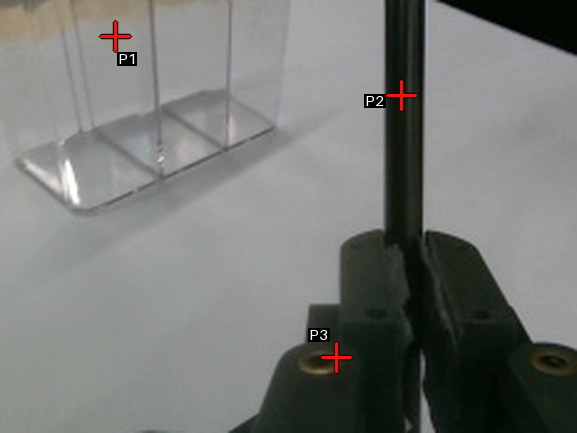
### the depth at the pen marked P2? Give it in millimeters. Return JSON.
{"result_mm": 84}

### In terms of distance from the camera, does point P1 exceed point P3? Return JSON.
{"result": true}

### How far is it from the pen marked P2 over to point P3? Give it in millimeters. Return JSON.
{"result_mm": 41}

